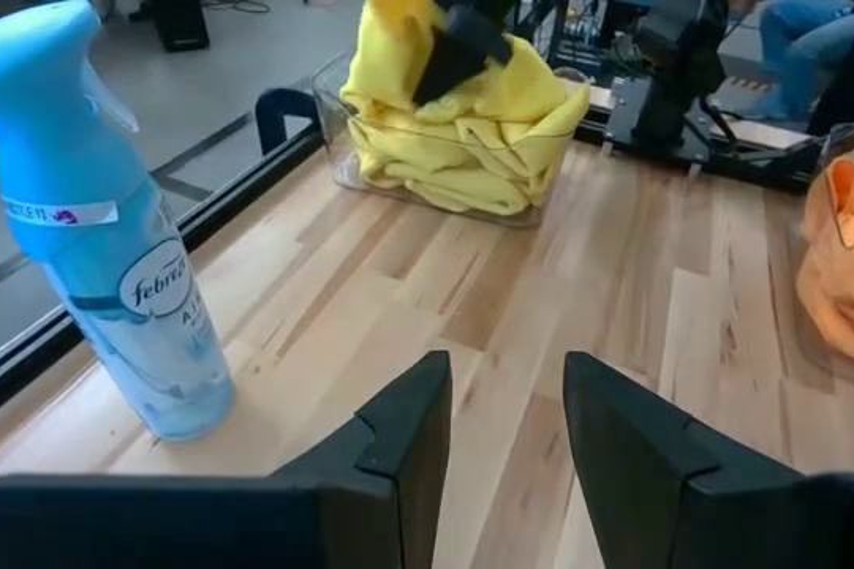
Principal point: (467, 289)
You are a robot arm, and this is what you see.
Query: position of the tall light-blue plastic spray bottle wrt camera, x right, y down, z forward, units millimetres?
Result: (-156, -29, 209)
